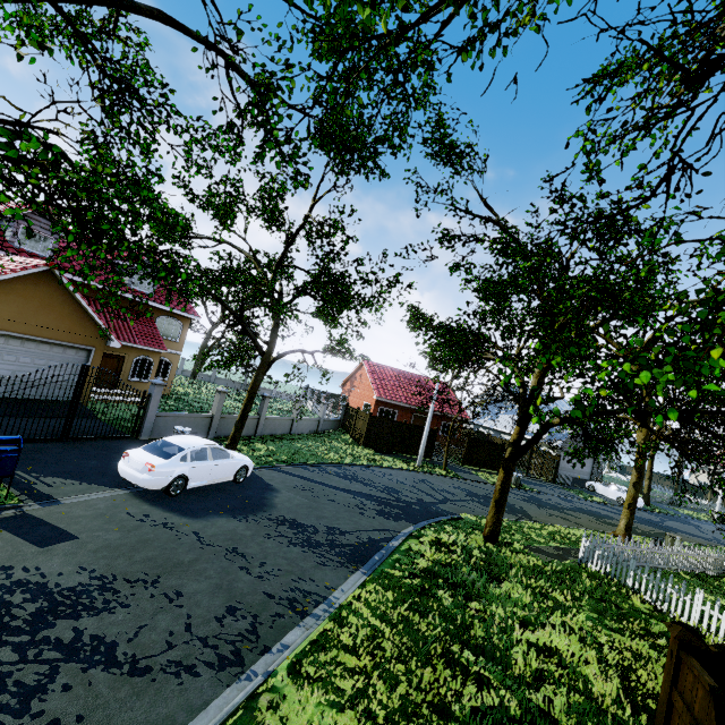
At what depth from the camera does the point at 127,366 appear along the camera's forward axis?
22297 millimetres

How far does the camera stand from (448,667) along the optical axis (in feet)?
20.9

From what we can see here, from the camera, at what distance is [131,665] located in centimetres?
501

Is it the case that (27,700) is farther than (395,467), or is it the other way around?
(395,467)

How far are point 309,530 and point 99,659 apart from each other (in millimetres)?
6160

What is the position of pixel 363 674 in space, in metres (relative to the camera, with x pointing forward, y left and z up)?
(5.79, -0.01, -4.99)

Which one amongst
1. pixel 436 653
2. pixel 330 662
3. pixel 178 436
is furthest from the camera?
pixel 178 436

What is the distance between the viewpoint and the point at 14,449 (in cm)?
811

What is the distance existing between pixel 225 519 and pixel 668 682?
944 centimetres

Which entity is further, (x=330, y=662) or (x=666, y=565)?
(x=666, y=565)

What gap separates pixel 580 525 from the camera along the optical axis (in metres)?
20.2

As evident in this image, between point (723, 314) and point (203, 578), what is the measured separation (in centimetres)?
917

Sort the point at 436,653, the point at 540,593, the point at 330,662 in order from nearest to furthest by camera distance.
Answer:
1. the point at 330,662
2. the point at 436,653
3. the point at 540,593

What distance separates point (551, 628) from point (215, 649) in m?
6.97

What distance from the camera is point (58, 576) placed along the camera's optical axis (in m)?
6.34

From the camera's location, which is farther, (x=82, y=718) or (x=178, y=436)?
(x=178, y=436)

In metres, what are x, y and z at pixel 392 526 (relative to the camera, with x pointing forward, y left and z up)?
(12.80, -1.06, -5.78)

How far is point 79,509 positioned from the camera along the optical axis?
8.73 meters

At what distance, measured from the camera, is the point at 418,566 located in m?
9.83

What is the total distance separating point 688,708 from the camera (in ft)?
11.9

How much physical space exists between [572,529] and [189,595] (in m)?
18.7

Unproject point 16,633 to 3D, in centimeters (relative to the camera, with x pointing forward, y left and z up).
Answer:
(504, 481, -377)

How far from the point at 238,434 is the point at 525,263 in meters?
13.6
